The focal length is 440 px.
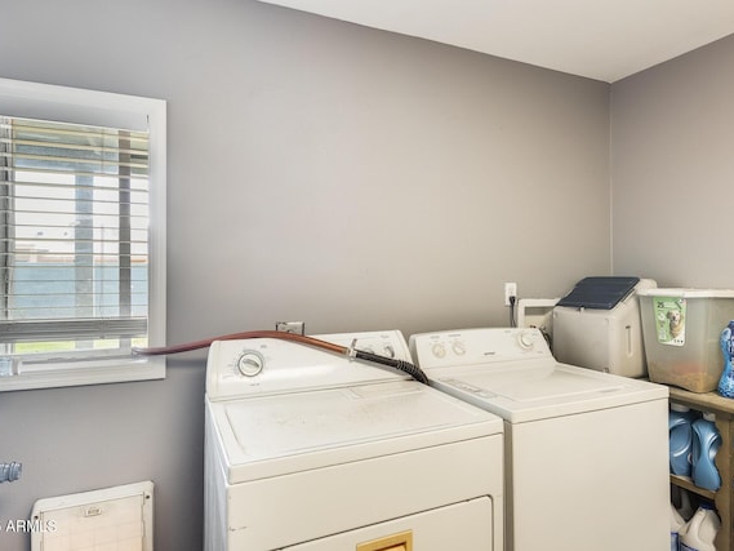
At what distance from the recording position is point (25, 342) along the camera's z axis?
1449 millimetres

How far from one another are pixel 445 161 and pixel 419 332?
813 millimetres

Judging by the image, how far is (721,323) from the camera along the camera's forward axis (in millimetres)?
1725

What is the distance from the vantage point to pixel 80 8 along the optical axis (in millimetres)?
1497

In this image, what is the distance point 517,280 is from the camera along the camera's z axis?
2211 mm

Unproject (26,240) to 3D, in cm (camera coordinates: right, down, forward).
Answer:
(-111, -11, 145)

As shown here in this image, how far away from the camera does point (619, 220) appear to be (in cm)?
241

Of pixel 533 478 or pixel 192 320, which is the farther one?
pixel 192 320

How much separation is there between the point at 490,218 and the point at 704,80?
3.79 feet

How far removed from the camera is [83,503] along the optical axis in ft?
4.69

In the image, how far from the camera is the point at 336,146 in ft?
6.06

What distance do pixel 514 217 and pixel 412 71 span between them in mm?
868

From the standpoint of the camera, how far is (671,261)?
2.12 metres

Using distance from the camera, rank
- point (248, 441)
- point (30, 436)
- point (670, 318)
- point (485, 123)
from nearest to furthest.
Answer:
point (248, 441)
point (30, 436)
point (670, 318)
point (485, 123)

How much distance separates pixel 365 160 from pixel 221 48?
696 mm

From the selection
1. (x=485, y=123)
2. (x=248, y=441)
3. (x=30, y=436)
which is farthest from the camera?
(x=485, y=123)

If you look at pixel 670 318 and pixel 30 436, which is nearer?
pixel 30 436

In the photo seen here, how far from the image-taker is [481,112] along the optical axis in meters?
2.14

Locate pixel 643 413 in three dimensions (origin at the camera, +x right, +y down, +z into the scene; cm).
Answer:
(91, 46, 142)

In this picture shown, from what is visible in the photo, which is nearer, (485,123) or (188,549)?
(188,549)

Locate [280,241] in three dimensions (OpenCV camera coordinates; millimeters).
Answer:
(-345, -135, 1755)

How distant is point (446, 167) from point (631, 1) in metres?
0.93

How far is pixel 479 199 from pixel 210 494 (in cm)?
167
